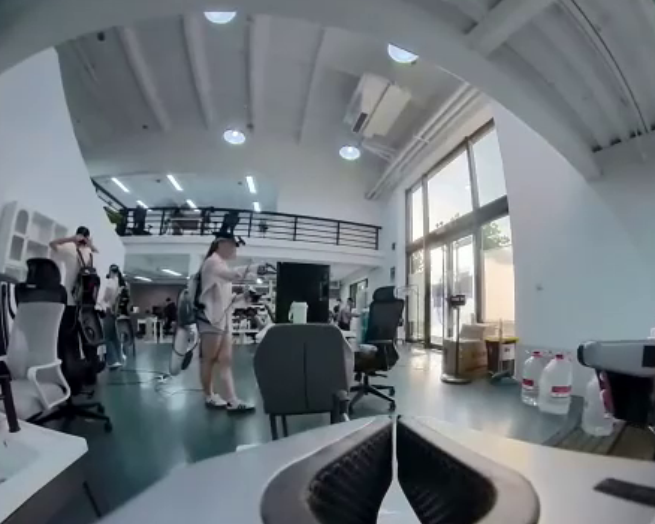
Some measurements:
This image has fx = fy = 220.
Does the camera see the surface at (586, 298) from a shorter distance than the surface at (492, 315)? Write 1 for yes and 0 for no. Answer: 1
What distance separates the surface at (328, 153) from the camera? (Unit: metres) Answer: Roughly 7.13 m.
How far off is the surface at (561, 172) from whoever took this picture? (Unit: metres) Answer: Roughly 1.75 m.
